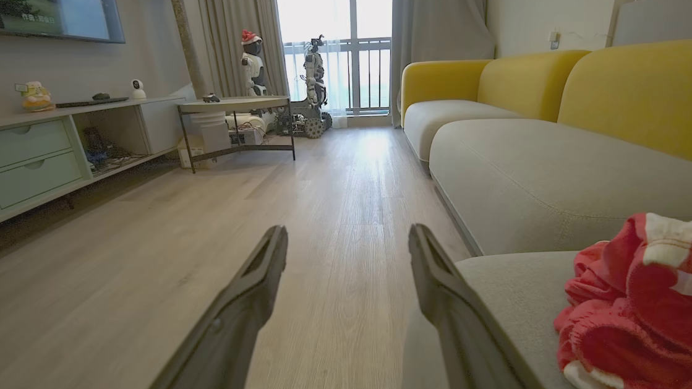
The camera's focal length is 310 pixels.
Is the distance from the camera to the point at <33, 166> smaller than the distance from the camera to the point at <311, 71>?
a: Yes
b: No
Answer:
a
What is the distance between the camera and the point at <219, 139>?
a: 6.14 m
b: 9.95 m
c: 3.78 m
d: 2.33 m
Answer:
d
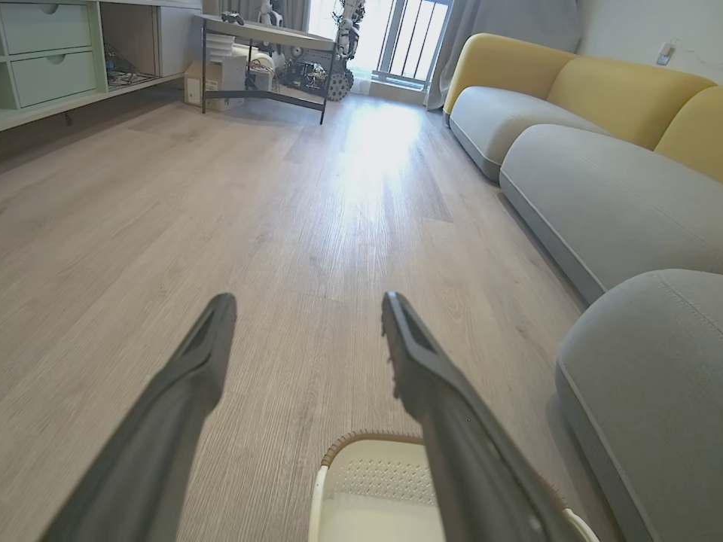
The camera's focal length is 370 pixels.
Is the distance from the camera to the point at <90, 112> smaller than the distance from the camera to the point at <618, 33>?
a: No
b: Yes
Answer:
b
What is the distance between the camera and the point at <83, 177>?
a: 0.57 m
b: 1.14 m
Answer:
b
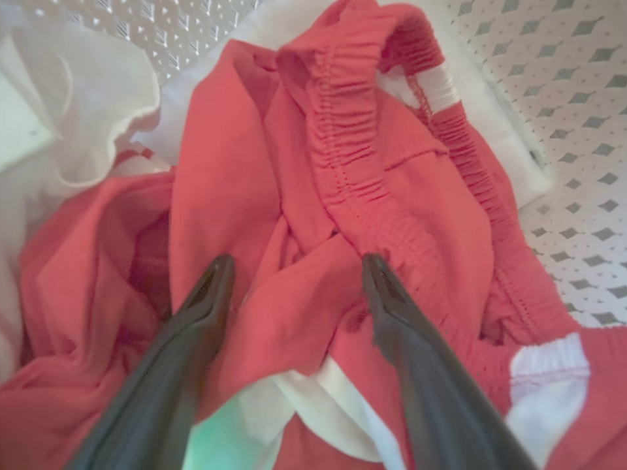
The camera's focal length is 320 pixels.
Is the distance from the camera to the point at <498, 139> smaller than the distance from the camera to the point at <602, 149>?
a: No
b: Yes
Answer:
a
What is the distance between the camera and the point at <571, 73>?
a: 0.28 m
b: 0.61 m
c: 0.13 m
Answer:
c
